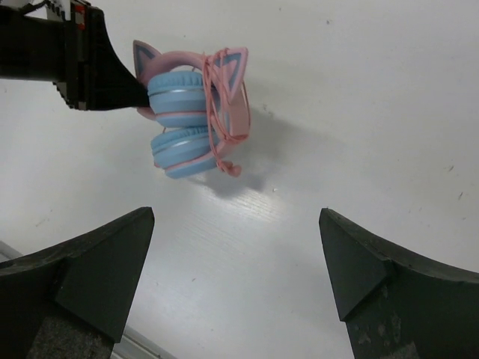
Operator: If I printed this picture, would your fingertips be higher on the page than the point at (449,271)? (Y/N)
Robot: Y.
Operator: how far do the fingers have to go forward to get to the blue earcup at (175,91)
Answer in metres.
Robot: Counting only the direction the gripper points, the blue earcup at (175,91) is ahead of the jaw tips by 0.174 m.
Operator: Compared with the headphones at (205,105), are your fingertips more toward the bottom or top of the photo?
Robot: The fingertips are nearer the bottom of the photo than the headphones at (205,105).
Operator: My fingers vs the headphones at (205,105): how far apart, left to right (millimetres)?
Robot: Taken left-right from the claw, the headphones at (205,105) is located 37 mm left.
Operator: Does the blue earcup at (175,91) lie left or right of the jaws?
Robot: To line up with the blue earcup at (175,91), the gripper must shift left.
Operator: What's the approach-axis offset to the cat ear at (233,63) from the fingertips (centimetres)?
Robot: Along the tool axis, the cat ear at (233,63) sits beyond the tool tip by 18.1 cm.
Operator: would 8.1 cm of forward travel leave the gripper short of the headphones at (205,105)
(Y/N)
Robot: Y
